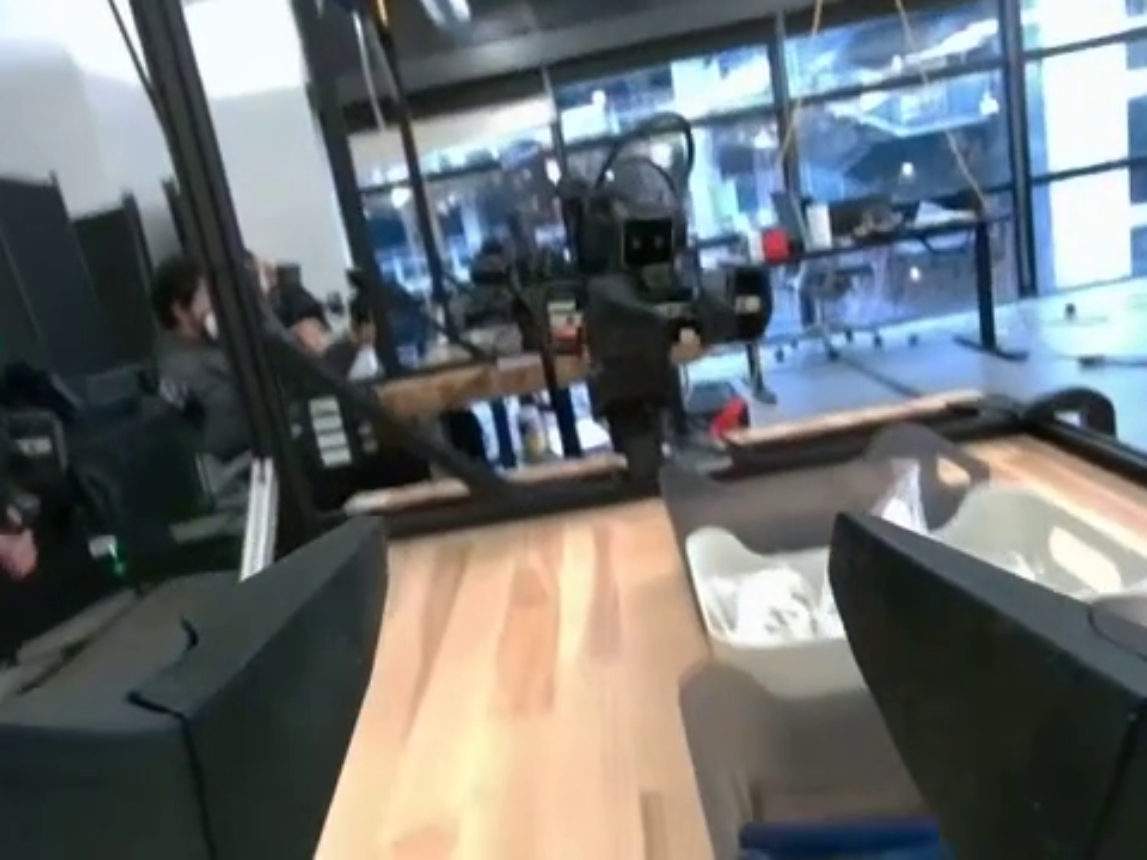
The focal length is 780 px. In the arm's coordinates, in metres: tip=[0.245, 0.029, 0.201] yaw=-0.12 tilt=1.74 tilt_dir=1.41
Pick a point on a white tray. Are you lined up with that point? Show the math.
White tray: at (1026, 536)
Going straight down, the gripper lands: below the picture
Error right in the picture ≈ 0.221 m
Error up in the picture ≈ 0.305 m
Picture right, in the arm's axes = (cos(yaw), sin(yaw)) = (cos(-0.12), sin(-0.12)) = (0.993, -0.120)
Picture up, in the arm's axes = (-sin(yaw), cos(yaw)) = (0.120, 0.993)
Move = error right × picture right + error up × picture up = 0.221 × (0.993, -0.120) + 0.305 × (0.120, 0.993) = (0.256, 0.276) m
Target = tip + move = (0.245, 0.029) + (0.256, 0.276) = (0.501, 0.305) m
Length of the move = √(0.256² + 0.276²) = 0.376 m
Lined up (within 0.02 m)? 0.376 ≥ 0.02, so no
